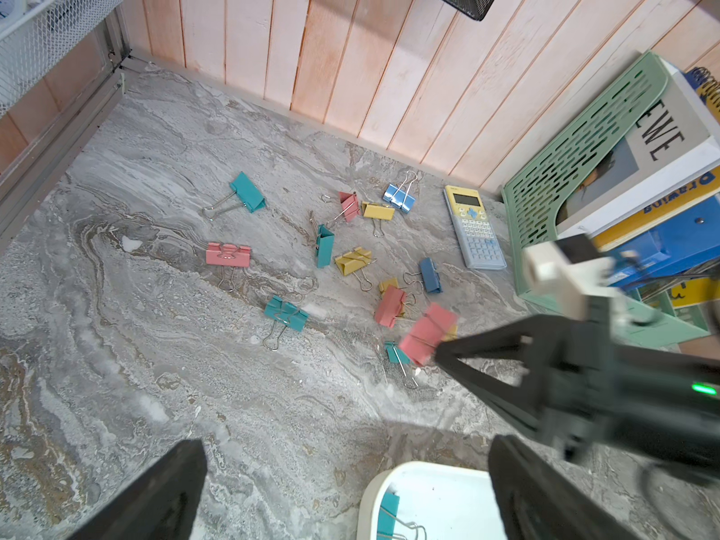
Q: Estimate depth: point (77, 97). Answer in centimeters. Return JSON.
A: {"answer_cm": 40.5}
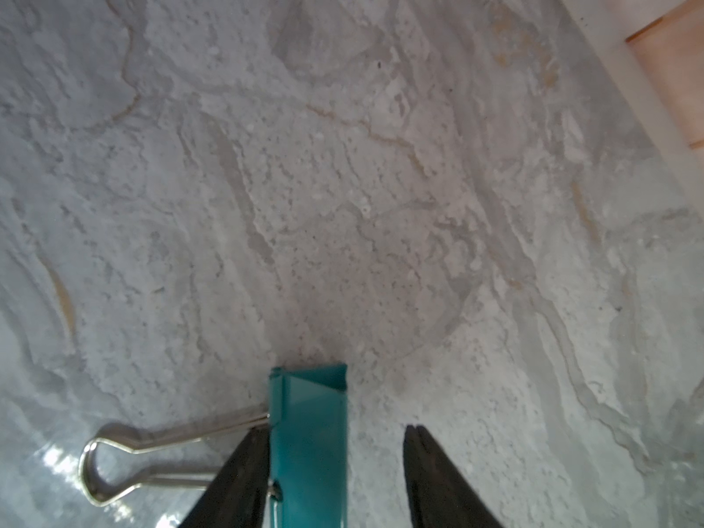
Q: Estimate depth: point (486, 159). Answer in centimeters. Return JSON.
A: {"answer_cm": 11.7}
